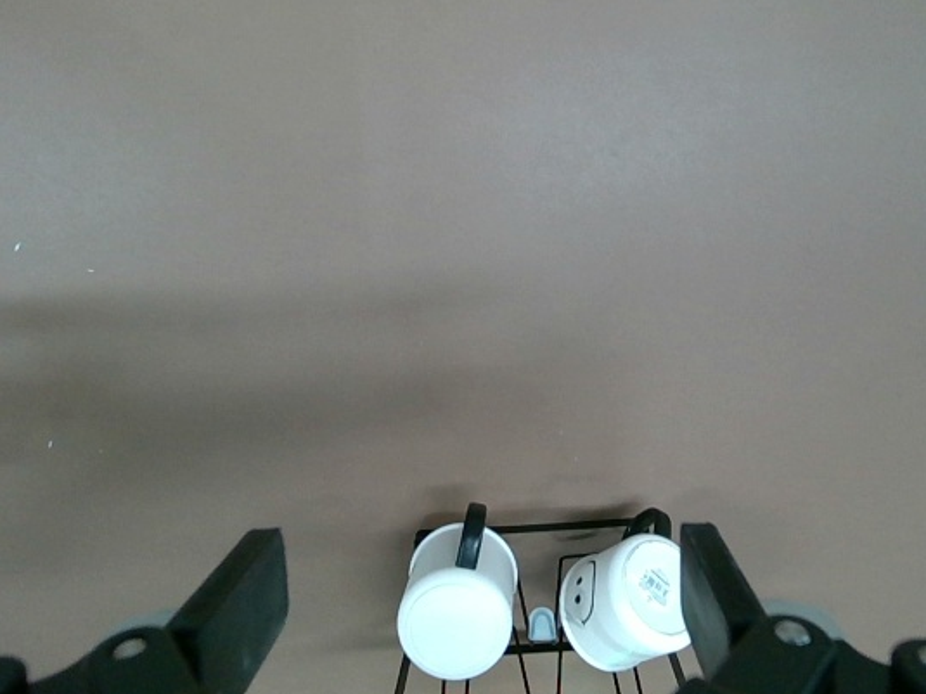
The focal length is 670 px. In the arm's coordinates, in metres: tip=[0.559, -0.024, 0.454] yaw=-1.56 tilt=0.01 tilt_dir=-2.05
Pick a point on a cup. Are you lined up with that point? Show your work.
Cup: pixel (457, 601)
Where the gripper would land: (507, 298)
Offset right in the image ~ -0.038 m
Offset up in the image ~ -0.207 m
Image right, in the arm's axes = (cos(yaw), sin(yaw)) = (cos(-1.56), sin(-1.56)) = (0.011, -1.000)
Image up, in the arm's axes = (-sin(yaw), cos(yaw)) = (1.000, 0.011)
Move = offset right * image right + offset up * image up = -0.038 * (0.011, -1.000) + (-0.207) * (1.000, 0.011) = (-0.207, 0.036) m
New position = tip + move = (0.559, -0.024) + (-0.207, 0.036) = (0.352, 0.012) m
Length of the move = sqrt((-0.207)**2 + 0.036**2) = 0.210 m
Lined up (within 0.02 m)? 0.210 >= 0.02, so no
